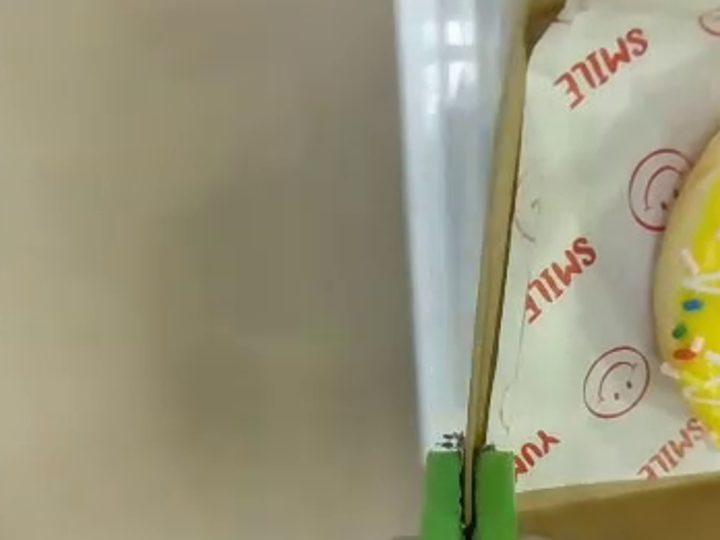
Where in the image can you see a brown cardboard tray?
(499, 218)

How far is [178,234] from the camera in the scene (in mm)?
241

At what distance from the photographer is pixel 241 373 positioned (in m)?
0.256

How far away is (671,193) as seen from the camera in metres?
0.159

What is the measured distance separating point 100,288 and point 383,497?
0.126 m

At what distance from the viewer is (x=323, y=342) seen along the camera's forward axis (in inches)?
9.69

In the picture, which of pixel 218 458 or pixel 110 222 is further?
pixel 218 458

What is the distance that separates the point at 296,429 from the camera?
26.1cm

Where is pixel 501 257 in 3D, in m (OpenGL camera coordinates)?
(0.029, 0.003, -0.151)

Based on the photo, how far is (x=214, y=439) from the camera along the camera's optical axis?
269mm

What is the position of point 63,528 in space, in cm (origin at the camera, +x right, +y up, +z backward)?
(-13.4, -11.2, -30.3)

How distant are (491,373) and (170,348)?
136 millimetres

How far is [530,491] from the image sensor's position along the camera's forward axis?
0.187 m

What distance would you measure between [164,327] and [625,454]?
0.515 feet

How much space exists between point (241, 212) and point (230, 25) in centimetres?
5.8

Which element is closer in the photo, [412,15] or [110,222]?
[412,15]

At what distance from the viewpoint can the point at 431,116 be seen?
18.7 centimetres
